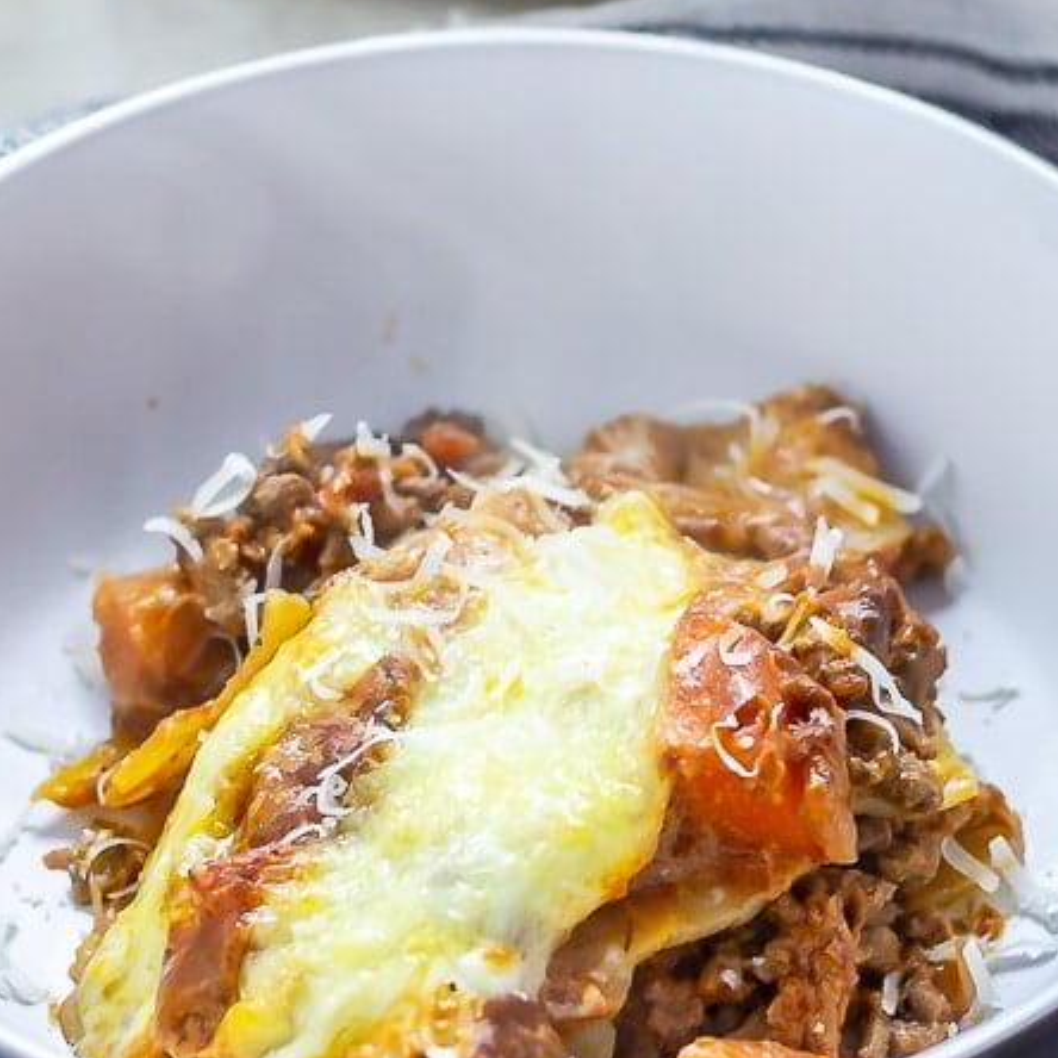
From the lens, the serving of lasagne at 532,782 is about 47.5 cm away.
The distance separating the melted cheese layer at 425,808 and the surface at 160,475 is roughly 11.9 cm.
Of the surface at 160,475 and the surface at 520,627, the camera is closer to the surface at 520,627.
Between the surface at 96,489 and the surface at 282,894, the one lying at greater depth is the surface at 96,489.
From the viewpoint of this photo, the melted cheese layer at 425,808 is 47.5 cm away.
